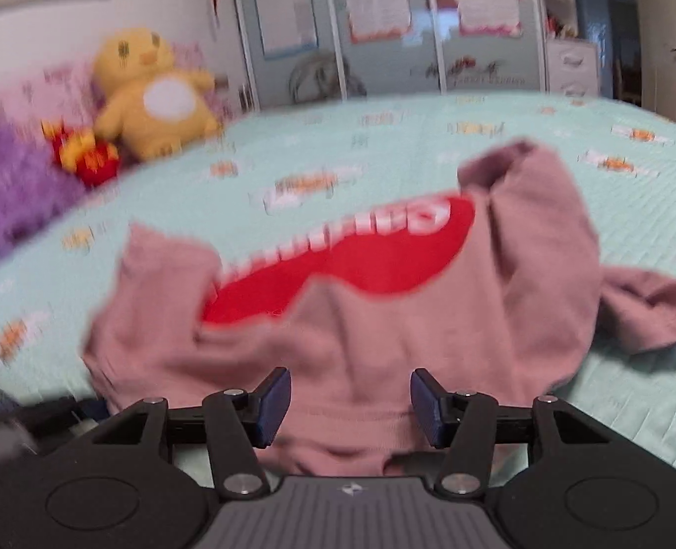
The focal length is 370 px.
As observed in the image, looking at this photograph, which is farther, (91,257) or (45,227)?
(45,227)

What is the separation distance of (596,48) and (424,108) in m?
2.75

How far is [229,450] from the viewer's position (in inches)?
2.60

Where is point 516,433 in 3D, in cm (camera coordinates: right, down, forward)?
(4.5, 4.0, 8.0)

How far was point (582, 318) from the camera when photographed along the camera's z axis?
0.15 m

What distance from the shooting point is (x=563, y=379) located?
13.4 cm

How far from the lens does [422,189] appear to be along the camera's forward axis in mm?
484

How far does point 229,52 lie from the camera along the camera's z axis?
7.362 feet

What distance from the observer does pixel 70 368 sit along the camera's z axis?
254mm

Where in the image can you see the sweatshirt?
(377, 340)

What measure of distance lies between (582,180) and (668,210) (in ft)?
0.49

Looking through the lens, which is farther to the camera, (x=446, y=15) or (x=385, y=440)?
(x=446, y=15)

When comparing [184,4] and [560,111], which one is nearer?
[560,111]

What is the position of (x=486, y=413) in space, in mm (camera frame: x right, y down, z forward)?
(36, 34, 80)

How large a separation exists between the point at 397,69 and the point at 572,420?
8.293 feet

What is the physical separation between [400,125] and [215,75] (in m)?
1.79

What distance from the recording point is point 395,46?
6.806 feet

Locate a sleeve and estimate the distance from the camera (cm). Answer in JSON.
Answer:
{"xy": [650, 307], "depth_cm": 17.1}

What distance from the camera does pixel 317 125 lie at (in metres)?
1.19
